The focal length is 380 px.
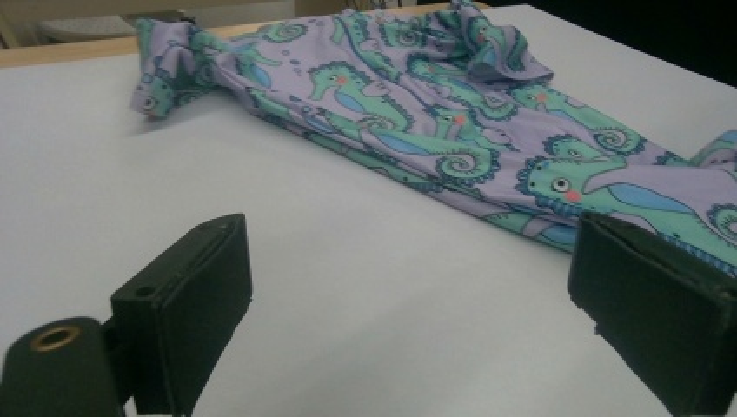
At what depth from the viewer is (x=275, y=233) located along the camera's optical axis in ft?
0.656

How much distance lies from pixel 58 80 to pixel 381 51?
270 mm

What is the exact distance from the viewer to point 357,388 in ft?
0.481

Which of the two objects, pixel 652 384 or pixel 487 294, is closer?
pixel 652 384

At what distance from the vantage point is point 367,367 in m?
0.153

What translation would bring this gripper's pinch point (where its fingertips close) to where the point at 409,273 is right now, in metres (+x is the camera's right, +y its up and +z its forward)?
(0.010, -0.025, 0.074)

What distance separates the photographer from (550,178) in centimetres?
23.2

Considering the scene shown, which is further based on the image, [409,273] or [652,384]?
[409,273]

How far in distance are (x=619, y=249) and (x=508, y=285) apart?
0.115 metres

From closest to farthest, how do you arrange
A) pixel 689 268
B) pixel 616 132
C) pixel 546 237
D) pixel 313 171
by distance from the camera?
pixel 689 268
pixel 546 237
pixel 313 171
pixel 616 132

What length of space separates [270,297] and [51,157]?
0.173 m

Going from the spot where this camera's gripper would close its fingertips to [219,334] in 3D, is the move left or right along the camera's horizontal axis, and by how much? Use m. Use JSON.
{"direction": "left", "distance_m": 0.041}

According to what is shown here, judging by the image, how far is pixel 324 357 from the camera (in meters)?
0.154

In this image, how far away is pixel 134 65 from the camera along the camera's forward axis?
31.8 cm

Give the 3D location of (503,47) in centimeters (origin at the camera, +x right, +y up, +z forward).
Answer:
(12.1, 14.5, 33.9)

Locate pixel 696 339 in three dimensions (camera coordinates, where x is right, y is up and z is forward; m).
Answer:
(0.054, -0.022, 0.062)

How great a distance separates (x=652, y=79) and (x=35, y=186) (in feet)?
1.799

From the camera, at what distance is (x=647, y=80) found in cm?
40.1

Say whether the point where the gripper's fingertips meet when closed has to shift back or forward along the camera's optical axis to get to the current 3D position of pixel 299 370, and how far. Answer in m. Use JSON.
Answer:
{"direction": "forward", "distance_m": 0.036}

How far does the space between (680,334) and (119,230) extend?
0.221 metres

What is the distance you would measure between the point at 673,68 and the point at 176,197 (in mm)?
539

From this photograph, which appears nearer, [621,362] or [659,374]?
[659,374]

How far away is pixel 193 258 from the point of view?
0.071 m

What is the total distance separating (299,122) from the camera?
26.7cm

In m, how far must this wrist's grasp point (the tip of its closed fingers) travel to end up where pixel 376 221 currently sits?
0.098

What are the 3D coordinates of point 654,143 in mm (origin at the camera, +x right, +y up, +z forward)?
(235, 54, 309)

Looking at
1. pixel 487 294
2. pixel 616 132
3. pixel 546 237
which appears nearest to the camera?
pixel 487 294
